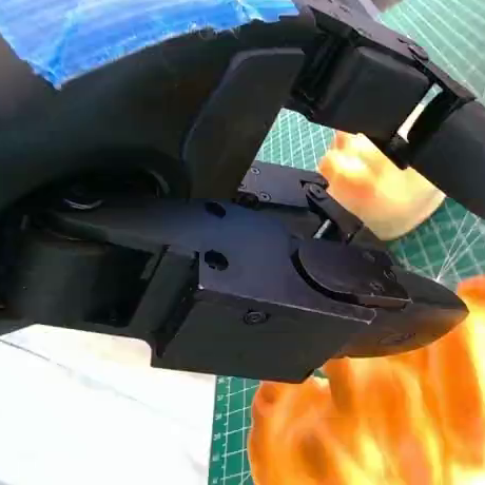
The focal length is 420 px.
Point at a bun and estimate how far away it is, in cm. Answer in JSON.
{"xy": [382, 189], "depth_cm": 20.4}
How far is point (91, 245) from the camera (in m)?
0.058
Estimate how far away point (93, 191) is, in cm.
6.1
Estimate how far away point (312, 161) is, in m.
0.314
